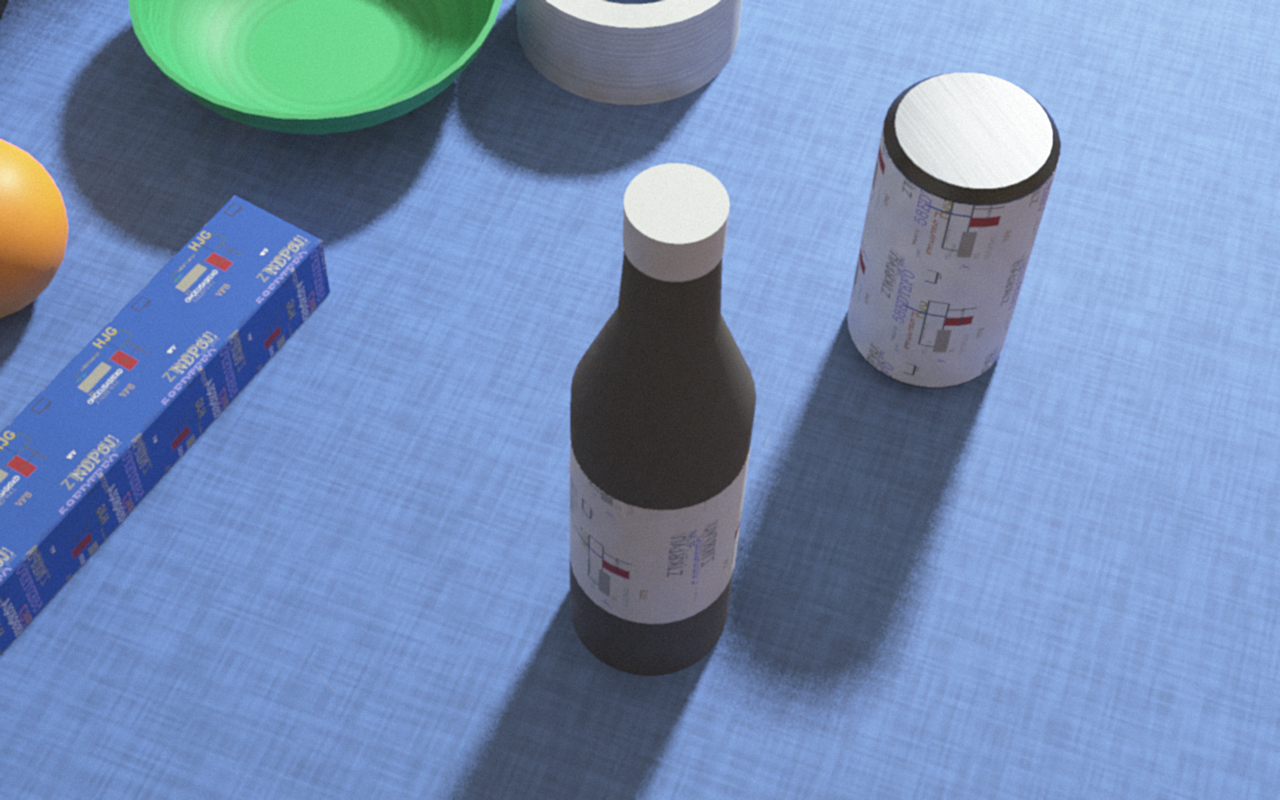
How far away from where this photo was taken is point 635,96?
0.897 metres

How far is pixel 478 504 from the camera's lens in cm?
77.5

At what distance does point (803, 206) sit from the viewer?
2.851ft

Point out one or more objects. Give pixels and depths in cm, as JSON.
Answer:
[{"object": "bottle", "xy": [660, 438], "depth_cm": 61.4}]

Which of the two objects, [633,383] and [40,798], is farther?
[40,798]

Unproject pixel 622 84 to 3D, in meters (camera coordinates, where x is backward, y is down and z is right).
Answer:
(-0.890, -0.142, -0.008)

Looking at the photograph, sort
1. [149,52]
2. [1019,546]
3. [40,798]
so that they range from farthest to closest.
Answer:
1. [149,52]
2. [1019,546]
3. [40,798]

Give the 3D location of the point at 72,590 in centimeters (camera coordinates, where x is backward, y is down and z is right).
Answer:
(-74.7, 7.2, -21.4)

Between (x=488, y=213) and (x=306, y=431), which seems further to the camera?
(x=488, y=213)

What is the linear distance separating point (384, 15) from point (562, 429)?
0.806 ft

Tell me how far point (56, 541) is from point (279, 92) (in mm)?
257

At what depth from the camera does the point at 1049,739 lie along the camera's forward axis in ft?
2.374

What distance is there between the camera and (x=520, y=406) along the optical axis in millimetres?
802

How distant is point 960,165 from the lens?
72.1cm

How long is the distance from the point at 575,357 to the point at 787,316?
9.2cm

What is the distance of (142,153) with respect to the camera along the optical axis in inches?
34.45

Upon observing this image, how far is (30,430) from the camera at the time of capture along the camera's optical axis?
746mm
